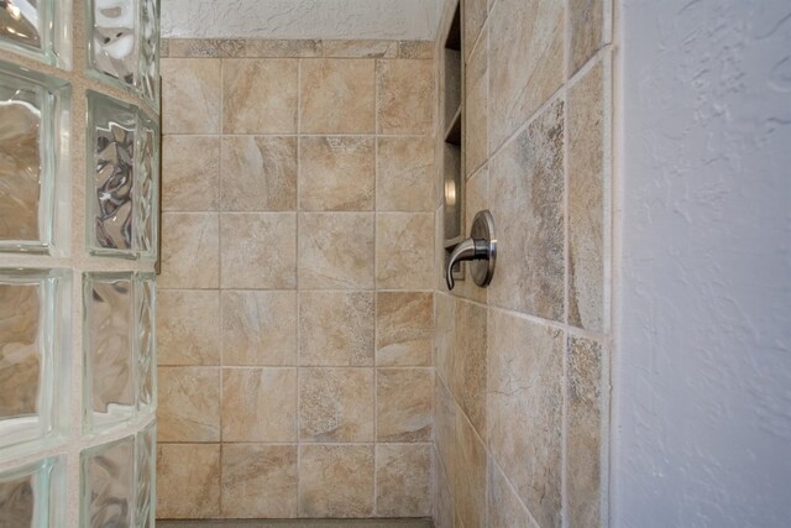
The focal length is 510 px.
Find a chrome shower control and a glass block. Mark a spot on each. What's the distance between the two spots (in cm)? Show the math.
Chrome shower control: at (476, 251), depth ≈ 90.7 cm
Glass block: at (122, 179), depth ≈ 70.4 cm
Gap across the image ≈ 52.6 cm
Depth gap = 90.7 - 70.4 = 20.3 cm
Straight-line distance = √(gap across the image² + depth gap²) = √(52.6² + 20.3²) = 56.4 cm
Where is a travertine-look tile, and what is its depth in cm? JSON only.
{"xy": [587, 202], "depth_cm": 57.5}
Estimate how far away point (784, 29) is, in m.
0.401
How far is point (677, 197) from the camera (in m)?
0.472
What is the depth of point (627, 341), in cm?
52.1
